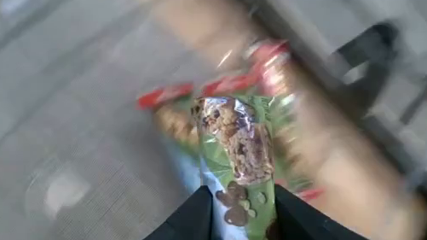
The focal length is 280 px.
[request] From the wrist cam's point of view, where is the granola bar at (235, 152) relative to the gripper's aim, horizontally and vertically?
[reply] Left: 3 millimeters, then up: 22 millimeters
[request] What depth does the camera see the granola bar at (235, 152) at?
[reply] Roughly 91 millimeters
